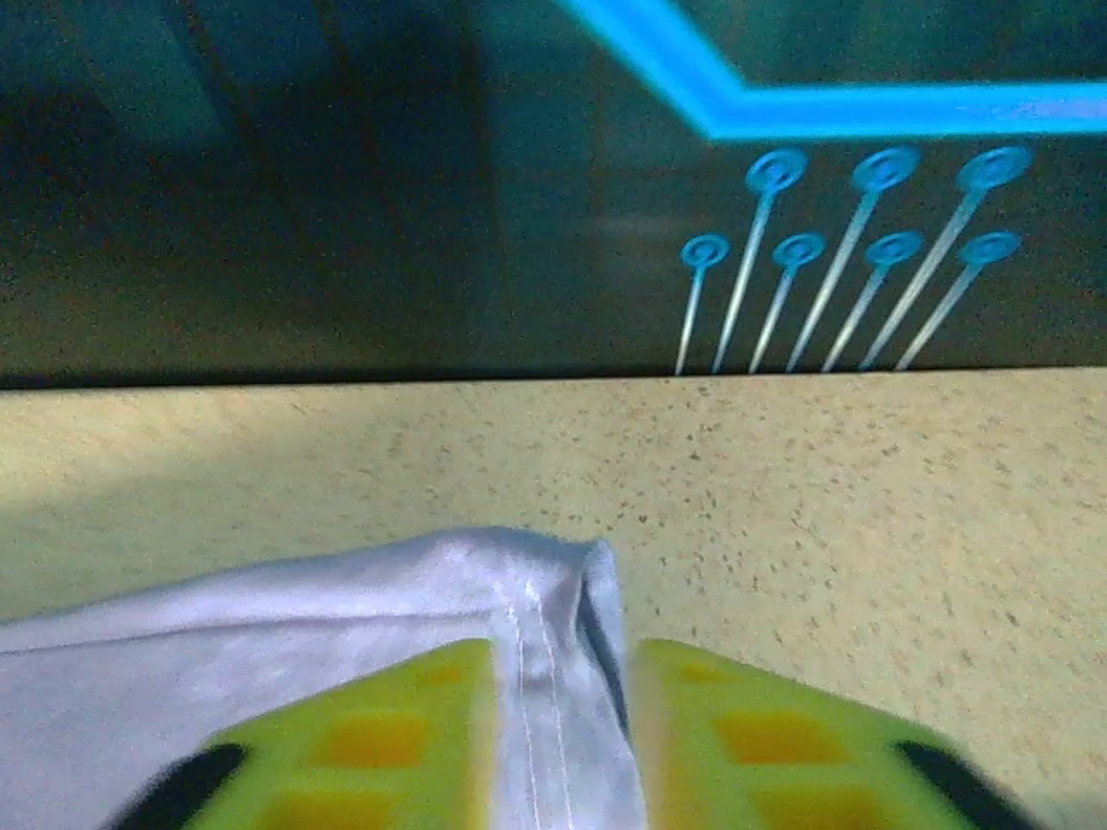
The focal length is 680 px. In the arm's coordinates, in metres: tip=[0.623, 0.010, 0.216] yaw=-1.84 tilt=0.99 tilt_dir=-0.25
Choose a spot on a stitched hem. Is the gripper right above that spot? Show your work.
Stitched hem: pixel (554, 694)
Spot straight below the gripper: (575, 762)
Gap right in the picture ≈ -0.008 m
Gap up in the picture ≈ 0.024 m
Picture right, in the arm's axes = (cos(yaw), sin(yaw)) = (cos(-1.84), sin(-1.84)) = (-0.266, -0.964)
Picture up, in the arm's axes = (-sin(yaw), cos(yaw)) = (0.964, -0.266)
Move = gap right × picture right + gap up × picture up = -0.008 × (-0.266, -0.964) + 0.024 × (0.964, -0.266) = (0.025, 0.001) m
Target = tip + move = (0.623, 0.010) + (0.025, 0.001) = (0.648, 0.011) m
Length of the move = √(0.025² + 0.001²) = 0.025 m
Lined up (within 0.02 m)? 0.025 ≥ 0.02, so no
